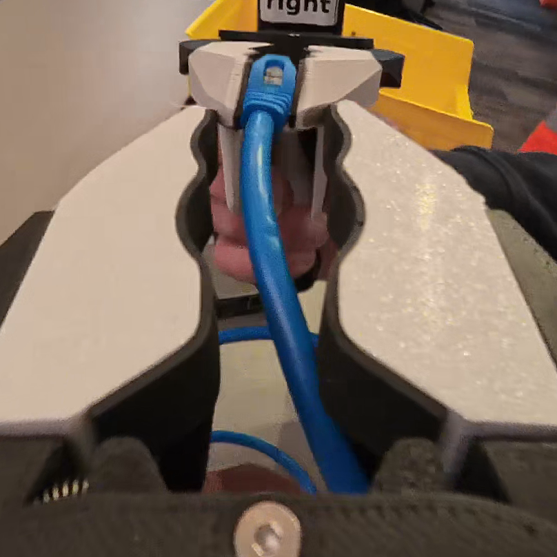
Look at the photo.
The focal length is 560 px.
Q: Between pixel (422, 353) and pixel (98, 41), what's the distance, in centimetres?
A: About 65.7 centimetres.
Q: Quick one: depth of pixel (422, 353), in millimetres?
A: About 73 millimetres.
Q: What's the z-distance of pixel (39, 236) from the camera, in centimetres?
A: About 8.8 centimetres.
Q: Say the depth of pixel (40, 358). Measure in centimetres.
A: About 7.3 centimetres.
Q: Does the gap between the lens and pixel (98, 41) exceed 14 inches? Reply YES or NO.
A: YES.
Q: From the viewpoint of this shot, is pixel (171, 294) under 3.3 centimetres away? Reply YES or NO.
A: NO.
